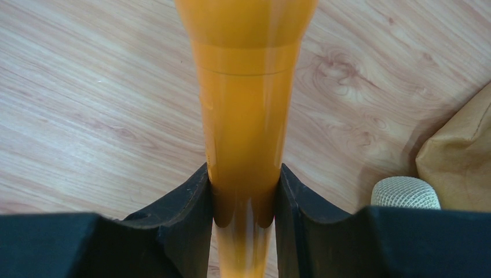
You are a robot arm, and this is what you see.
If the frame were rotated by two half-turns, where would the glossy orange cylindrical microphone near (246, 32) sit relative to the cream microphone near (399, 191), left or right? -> left
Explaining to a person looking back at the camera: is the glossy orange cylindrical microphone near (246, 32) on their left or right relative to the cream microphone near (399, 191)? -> right
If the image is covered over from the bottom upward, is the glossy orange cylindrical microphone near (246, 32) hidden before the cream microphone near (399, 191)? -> no
